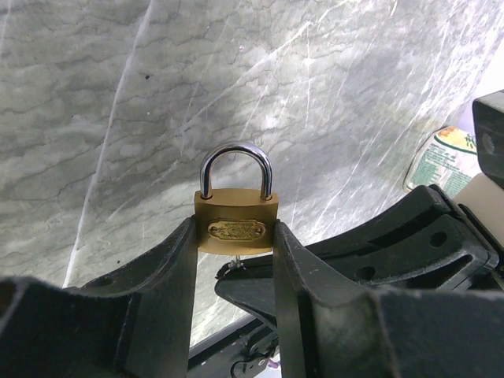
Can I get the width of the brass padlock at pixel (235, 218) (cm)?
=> 3.6 centimeters
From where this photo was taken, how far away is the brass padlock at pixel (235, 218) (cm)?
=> 13.6 centimeters
